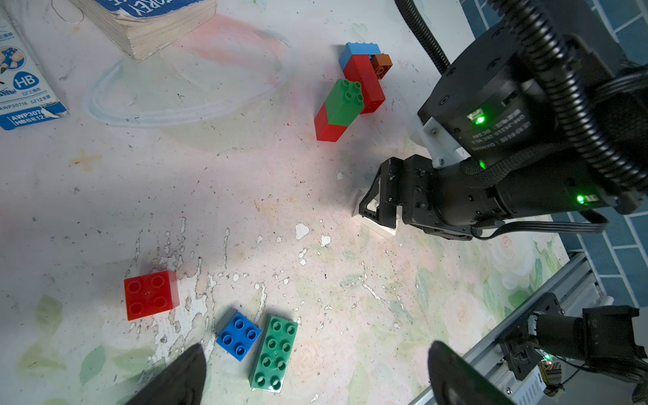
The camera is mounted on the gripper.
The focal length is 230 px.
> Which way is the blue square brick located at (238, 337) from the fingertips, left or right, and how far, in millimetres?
77 mm to the left
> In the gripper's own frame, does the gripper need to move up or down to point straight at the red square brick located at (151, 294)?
Down
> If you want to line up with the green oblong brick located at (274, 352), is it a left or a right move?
Left
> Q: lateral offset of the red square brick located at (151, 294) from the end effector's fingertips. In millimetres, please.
138 mm to the left
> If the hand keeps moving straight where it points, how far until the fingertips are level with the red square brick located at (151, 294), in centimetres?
Roughly 8.0 cm
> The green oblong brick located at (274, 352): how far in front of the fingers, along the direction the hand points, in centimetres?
Roughly 8.7 cm
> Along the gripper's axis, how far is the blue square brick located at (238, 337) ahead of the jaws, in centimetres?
Roughly 8.7 cm
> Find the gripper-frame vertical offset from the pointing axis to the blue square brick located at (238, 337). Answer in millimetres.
112 mm down
